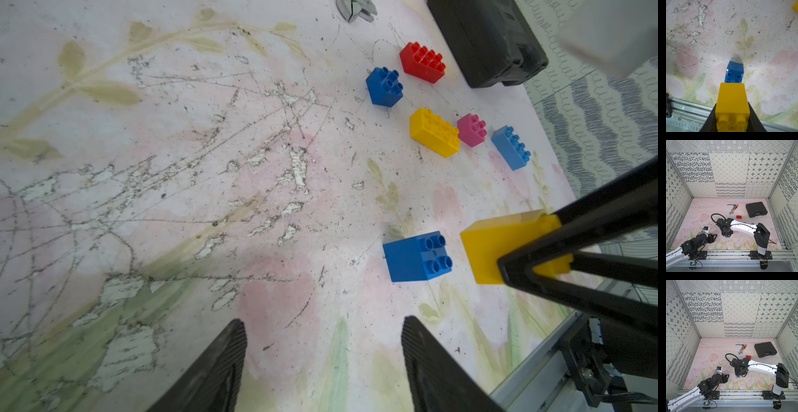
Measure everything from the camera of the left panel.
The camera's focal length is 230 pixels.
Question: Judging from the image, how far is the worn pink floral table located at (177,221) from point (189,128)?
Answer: About 0.063 m.

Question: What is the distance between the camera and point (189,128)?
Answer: About 0.162 m.

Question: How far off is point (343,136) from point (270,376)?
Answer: About 0.191 m.

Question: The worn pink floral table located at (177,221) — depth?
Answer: About 0.142 m.

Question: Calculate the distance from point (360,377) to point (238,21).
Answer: About 0.293 m.

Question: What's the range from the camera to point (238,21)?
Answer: About 0.210 m.

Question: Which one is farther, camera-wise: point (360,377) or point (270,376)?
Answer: Point (360,377).

